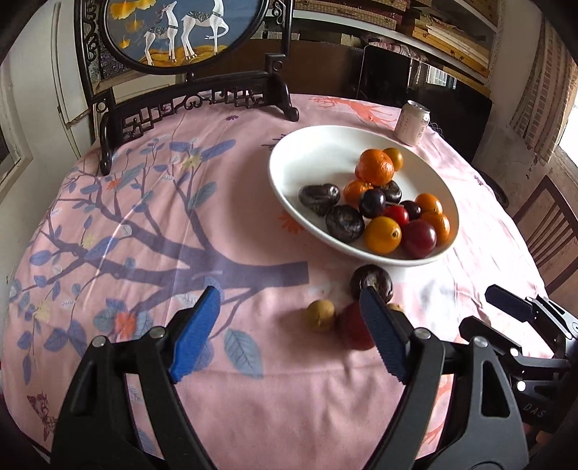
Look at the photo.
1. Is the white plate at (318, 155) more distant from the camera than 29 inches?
No.
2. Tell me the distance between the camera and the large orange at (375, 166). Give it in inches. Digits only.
8.8
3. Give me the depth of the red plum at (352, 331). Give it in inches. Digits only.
5.6
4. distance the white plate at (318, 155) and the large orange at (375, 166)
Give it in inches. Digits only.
4.2
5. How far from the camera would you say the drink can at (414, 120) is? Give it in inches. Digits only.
14.2
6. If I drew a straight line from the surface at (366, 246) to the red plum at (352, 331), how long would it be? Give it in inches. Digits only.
3.5
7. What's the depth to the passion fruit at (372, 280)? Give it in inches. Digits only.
7.1
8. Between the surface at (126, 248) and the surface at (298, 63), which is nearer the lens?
surface at (126, 248)
